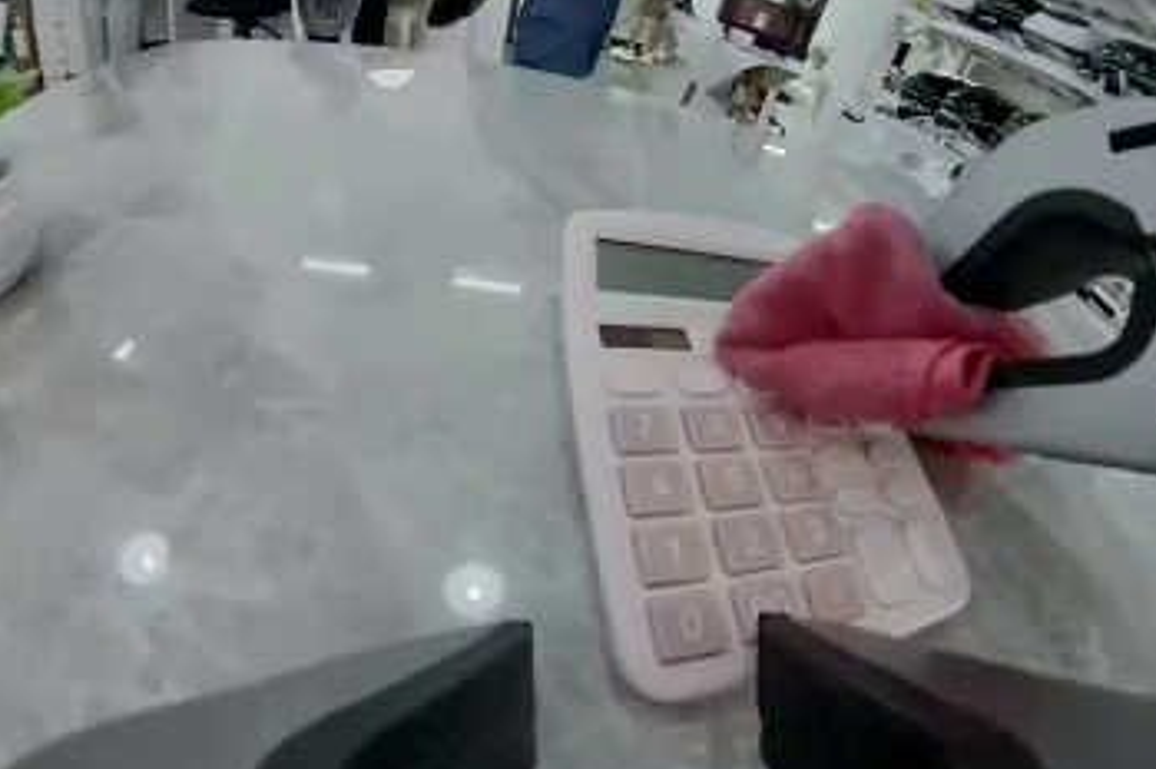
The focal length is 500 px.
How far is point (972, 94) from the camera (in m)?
1.773
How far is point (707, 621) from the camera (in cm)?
10.7
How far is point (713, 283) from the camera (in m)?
0.175
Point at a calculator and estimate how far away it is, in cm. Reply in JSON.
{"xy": [727, 505], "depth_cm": 12.7}
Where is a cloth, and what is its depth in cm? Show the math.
Location: (856, 339)
Edges: (809, 421), (935, 271)
Apparent size = sqrt((935 - 809)**2 + (421 - 271)**2) = 196 px
True size ~ 5.4 cm
Distance = focal length * true size / apparent size = 500 * 5.4 / 196 = 13.8 cm
